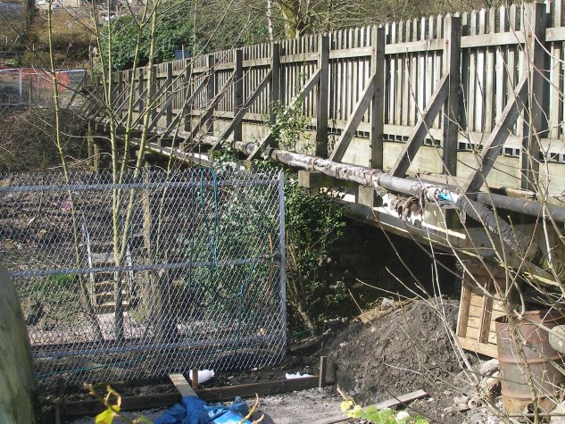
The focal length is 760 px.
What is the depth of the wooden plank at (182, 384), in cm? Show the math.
Opposite edges: (169, 374), (196, 395)
True size ≈ 36.6 cm
Size in the image = √((196 − 169)² + (395 − 374)²) = 34 px
Depth = focal length × true size / size in the image = 760 × 36.6 / 34 = 818.1 cm
